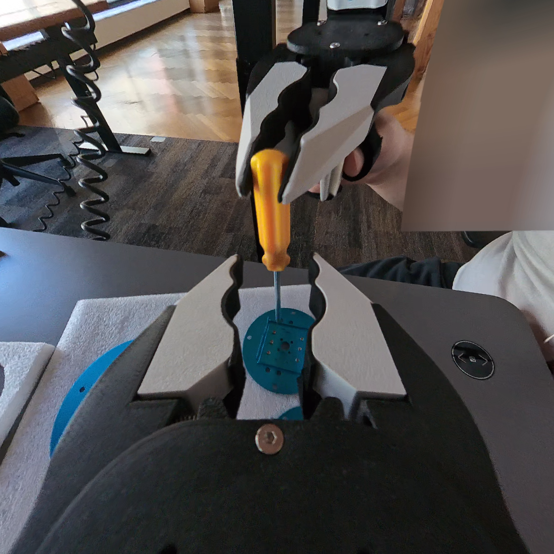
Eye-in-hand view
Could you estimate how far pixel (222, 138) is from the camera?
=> 1.90m from the camera.
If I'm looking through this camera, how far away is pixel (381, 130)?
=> 0.18m.
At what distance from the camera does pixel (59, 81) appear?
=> Roughly 2.69m from the viewpoint.
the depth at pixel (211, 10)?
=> Pixel (211, 10) sits about 4.97m away.
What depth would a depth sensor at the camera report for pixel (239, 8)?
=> 0.38m.
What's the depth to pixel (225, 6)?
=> The camera is 4.99m from pixel (225, 6).
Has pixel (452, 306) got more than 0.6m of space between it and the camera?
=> No.
